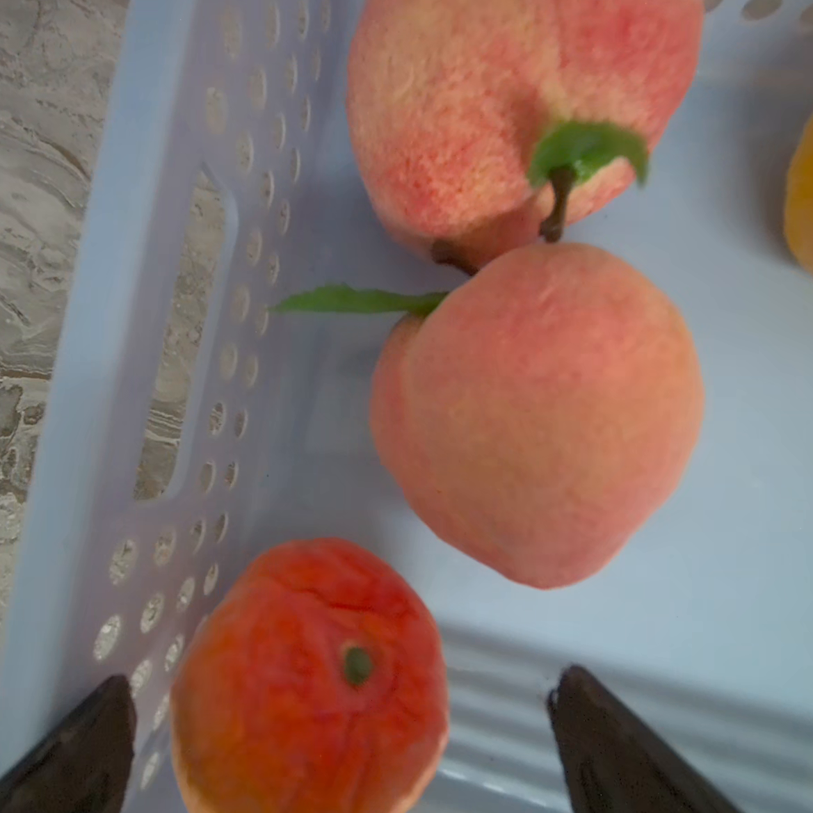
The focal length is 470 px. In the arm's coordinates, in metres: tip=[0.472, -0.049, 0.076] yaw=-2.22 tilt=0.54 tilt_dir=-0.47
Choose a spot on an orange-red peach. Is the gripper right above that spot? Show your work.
Orange-red peach: at (312, 685)
Going straight down, the gripper lands at: (346, 689)
Offset right in the image ~ -0.005 m
Offset up in the image ~ 0.004 m
Image right, in the arm's axes = (cos(yaw), sin(yaw)) = (cos(-2.22), sin(-2.22)) = (-0.605, -0.797)
Image up, in the arm's axes = (-sin(yaw), cos(yaw)) = (0.797, -0.605)
Move = offset right * image right + offset up * image up = -0.005 * (-0.605, -0.797) + 0.004 * (0.797, -0.605) = (0.006, 0.002) m
Goal = tip + move = (0.472, -0.049) + (0.006, 0.002) = (0.478, -0.047) m
Length of the move = sqrt(0.006**2 + 0.002**2) = 0.006 m
Lined up (within 0.02 m)? 0.006 < 0.02, so yes
